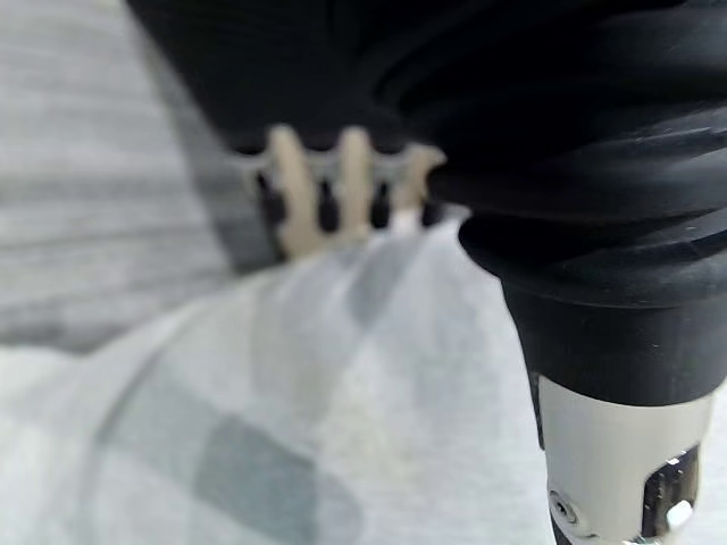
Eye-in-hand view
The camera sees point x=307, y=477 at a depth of 10.6 centimeters.
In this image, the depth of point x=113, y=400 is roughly 13.8 centimeters.
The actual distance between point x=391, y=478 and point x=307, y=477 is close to 2.5 centimeters.
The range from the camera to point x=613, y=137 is 4.7 centimeters.
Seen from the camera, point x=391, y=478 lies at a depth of 10.5 centimeters.
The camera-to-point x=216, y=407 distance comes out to 12.4 centimeters.
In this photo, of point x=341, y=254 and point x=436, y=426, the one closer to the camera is point x=436, y=426.
